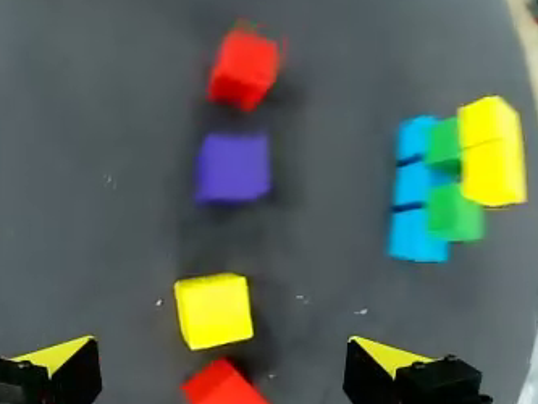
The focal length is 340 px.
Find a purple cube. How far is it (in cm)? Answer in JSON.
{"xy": [233, 170], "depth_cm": 15.8}
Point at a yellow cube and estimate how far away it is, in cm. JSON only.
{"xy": [215, 319], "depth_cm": 14.8}
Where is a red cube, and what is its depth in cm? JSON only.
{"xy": [226, 403], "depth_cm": 14.6}
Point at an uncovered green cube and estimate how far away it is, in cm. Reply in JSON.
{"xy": [456, 217], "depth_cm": 17.2}
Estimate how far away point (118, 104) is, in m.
0.17
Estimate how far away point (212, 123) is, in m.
0.19
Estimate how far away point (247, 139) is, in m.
0.16
